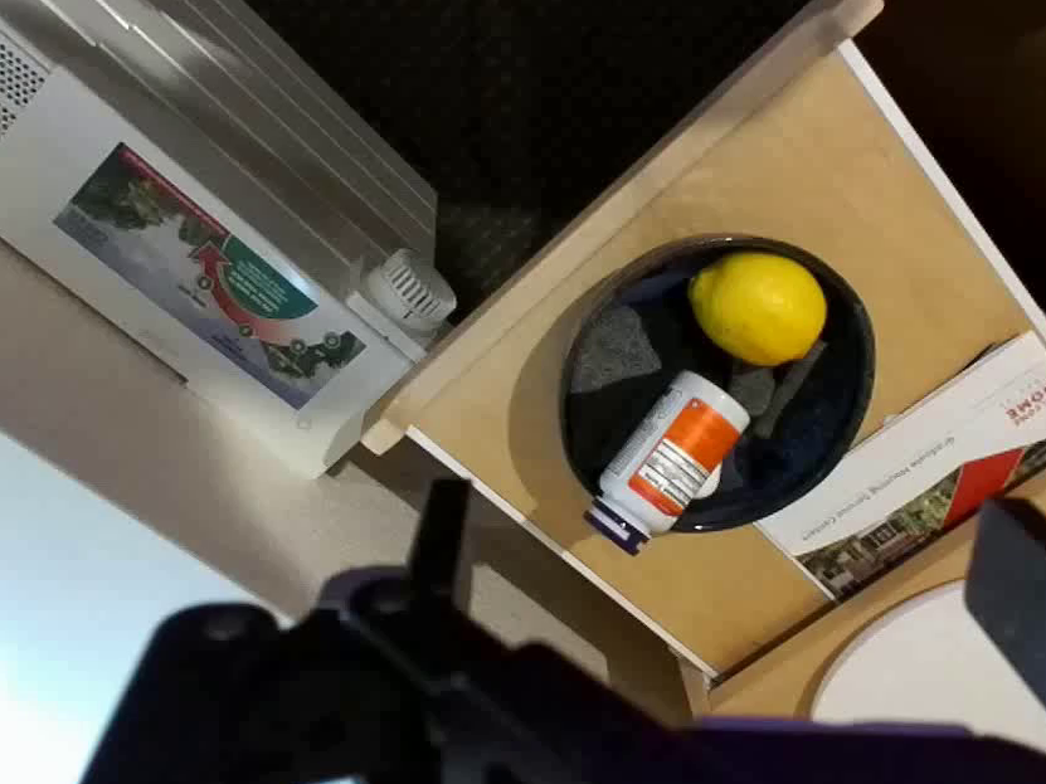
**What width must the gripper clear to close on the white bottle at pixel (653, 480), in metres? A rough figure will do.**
Width-wise, the white bottle at pixel (653, 480) comes in at 0.05m.

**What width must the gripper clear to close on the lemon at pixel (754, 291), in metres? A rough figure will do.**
Width-wise, the lemon at pixel (754, 291) comes in at 0.07m.

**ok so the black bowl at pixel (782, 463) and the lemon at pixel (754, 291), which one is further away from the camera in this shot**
Between the black bowl at pixel (782, 463) and the lemon at pixel (754, 291), the more distant from the lens is the black bowl.

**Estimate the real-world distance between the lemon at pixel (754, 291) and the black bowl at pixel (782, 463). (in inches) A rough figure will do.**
In the real scene, the lemon at pixel (754, 291) and the black bowl at pixel (782, 463) are separated by 6in, point to point.

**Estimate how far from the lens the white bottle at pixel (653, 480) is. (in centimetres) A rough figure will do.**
From the lens, the white bottle at pixel (653, 480) is about 53cm away.

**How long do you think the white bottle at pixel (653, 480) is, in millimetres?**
Tip to tip, the white bottle at pixel (653, 480) measures about 111mm.

